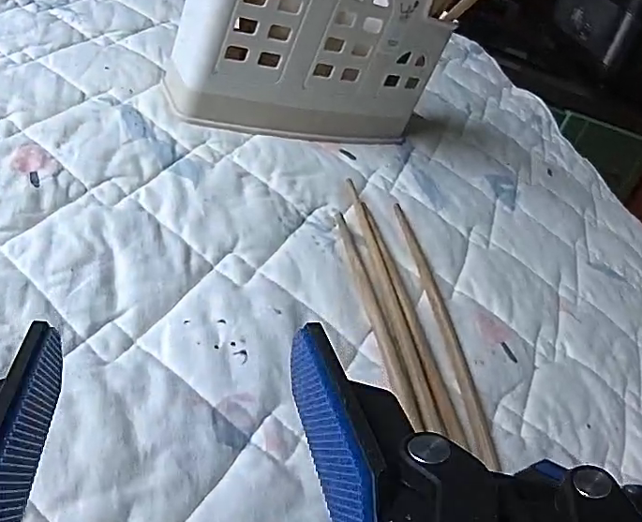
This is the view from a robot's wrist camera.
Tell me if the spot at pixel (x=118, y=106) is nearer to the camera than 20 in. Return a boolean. true
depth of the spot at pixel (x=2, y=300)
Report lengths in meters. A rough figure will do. It's 0.21 m away.
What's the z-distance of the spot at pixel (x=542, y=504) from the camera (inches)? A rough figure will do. About 3 in.
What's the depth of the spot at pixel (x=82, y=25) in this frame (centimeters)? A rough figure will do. About 40 cm from the camera.
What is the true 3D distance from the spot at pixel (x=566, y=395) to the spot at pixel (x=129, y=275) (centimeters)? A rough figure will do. Roughly 25 cm in a straight line.
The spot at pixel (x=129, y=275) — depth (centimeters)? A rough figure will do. Somewhere near 25 cm.
